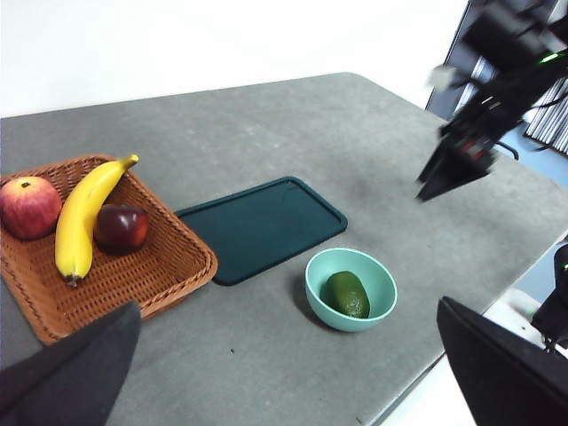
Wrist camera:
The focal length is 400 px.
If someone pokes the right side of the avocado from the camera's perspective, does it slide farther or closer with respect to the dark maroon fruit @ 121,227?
closer
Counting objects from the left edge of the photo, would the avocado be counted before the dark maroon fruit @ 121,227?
no
